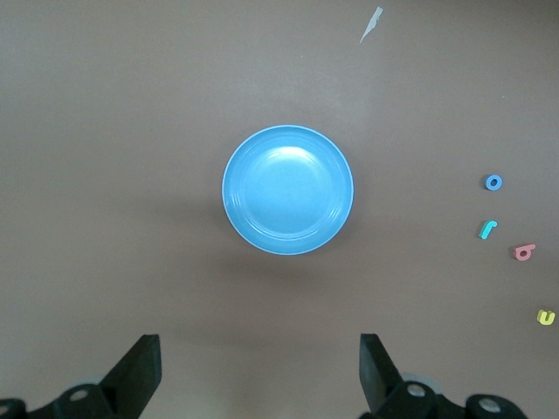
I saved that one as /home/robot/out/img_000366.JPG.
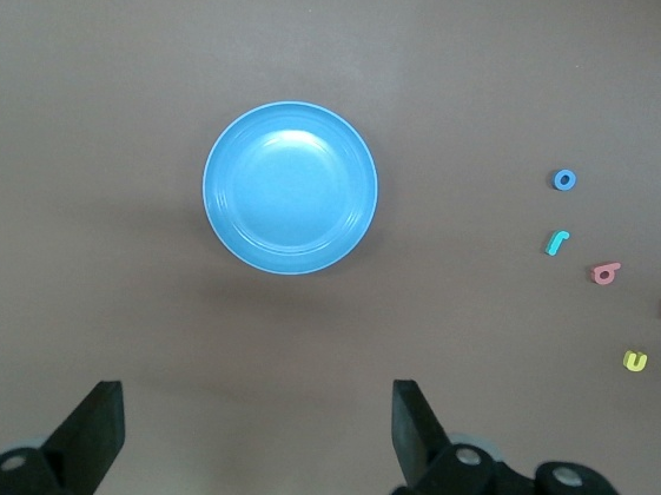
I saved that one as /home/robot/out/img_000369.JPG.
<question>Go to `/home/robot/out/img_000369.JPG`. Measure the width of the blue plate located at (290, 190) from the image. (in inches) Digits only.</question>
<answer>7.8</answer>
